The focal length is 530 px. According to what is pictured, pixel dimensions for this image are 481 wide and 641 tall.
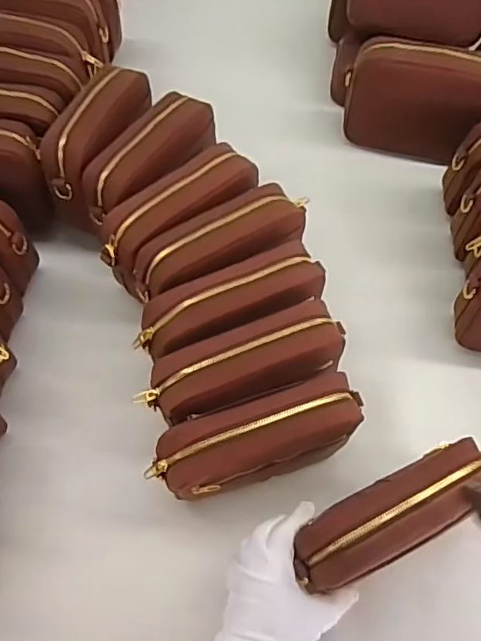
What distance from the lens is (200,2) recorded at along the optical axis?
0.940 meters

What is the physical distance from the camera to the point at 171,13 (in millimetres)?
926

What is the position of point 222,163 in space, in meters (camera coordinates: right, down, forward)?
(-0.021, -0.168, 0.625)

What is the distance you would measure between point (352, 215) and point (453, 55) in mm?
213

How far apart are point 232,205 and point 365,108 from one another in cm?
27.0

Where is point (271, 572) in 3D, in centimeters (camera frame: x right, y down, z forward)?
(2.6, 21.2, 42.2)

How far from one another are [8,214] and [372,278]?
0.442 m

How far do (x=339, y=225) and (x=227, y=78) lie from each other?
309 millimetres

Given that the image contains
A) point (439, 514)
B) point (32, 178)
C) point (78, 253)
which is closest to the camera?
point (439, 514)

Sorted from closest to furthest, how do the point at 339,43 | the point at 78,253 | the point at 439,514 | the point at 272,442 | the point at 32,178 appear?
the point at 439,514, the point at 272,442, the point at 32,178, the point at 78,253, the point at 339,43

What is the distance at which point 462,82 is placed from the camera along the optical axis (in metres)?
0.704

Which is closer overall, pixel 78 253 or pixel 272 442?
pixel 272 442

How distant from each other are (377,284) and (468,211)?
13.2 cm

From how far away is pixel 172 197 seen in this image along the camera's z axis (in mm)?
595

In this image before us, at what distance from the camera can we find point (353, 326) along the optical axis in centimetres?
68.9

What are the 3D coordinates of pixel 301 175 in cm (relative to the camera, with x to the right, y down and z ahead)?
(8.2, -19.1, 76.4)

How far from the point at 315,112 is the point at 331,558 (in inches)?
24.86

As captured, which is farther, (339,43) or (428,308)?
(339,43)

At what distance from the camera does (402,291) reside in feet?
2.310

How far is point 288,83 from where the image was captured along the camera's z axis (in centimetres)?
86.6

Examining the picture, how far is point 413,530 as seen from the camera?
421 millimetres

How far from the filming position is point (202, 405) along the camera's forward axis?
0.505 m
